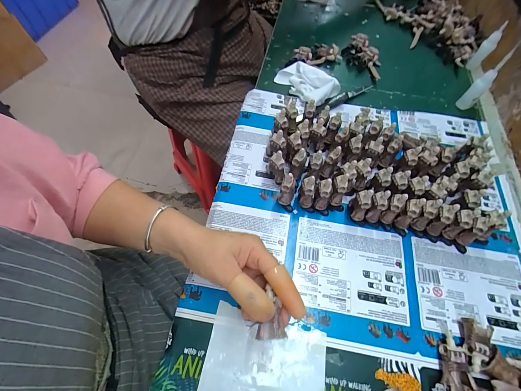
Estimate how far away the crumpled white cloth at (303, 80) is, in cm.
45.6
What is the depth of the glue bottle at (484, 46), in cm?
48.7
